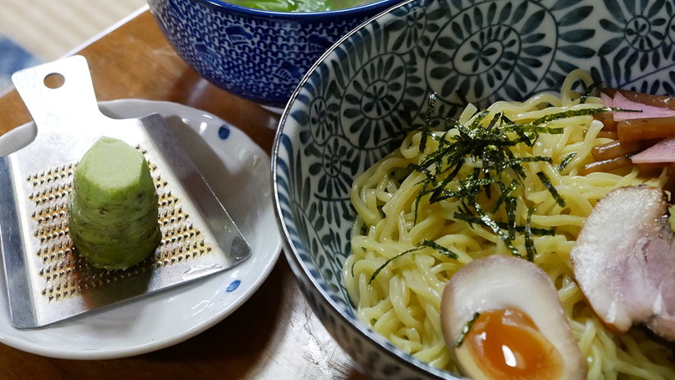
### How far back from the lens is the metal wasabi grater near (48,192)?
~51.6 cm

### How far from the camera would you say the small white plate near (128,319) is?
~48.2 cm

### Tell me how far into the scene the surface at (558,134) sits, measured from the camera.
~51.6 cm

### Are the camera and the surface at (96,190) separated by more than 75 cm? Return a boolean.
false

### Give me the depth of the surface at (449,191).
~49.3 cm

